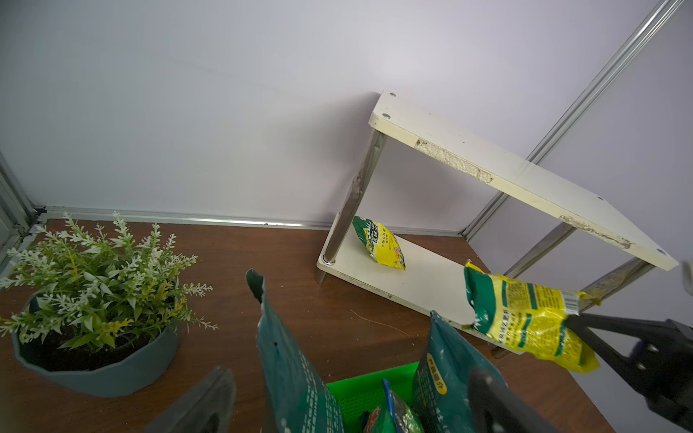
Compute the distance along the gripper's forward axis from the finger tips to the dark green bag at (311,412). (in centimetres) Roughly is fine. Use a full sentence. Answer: The forward offset of the dark green bag at (311,412) from the gripper's fingertips along the approach axis is 3 centimetres.
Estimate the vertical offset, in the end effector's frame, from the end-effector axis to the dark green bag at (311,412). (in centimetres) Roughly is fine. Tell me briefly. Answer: Move the gripper 9 centimetres down.
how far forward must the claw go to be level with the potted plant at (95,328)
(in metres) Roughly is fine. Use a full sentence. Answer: Along where the gripper points, the separation between its tips and the potted plant at (95,328) is 0.09 metres.
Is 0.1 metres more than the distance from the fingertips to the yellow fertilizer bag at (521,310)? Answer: no
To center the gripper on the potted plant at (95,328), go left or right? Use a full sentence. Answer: Relative to the gripper, the potted plant at (95,328) is on the left.
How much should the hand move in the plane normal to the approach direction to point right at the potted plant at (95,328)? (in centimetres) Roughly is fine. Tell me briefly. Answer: Move 22 centimetres to the left and 8 centimetres down.
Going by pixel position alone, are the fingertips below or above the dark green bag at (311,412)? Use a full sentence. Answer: In the image, the fingertips are above the dark green bag at (311,412).
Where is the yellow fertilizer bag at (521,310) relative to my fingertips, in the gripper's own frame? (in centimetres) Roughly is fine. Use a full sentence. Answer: Move the gripper 22 centimetres to the right, 13 centimetres down and 17 centimetres forward.
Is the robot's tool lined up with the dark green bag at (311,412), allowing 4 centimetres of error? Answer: no
